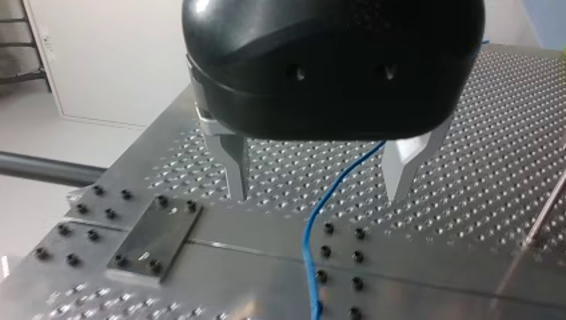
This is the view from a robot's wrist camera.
**How far is the surface at [243, 242] from where the picture was taken?**
37.9 centimeters

**Based on this photo, what's the distance between the surface at [8, 234] and the surface at [206, 255]?**
130.4 centimeters

**Report the depth value at the surface at [206, 255].**
36.4 centimeters

**Give an estimate of the distance between the surface at [79, 116] and the surface at [475, 264].**
189.4 centimeters

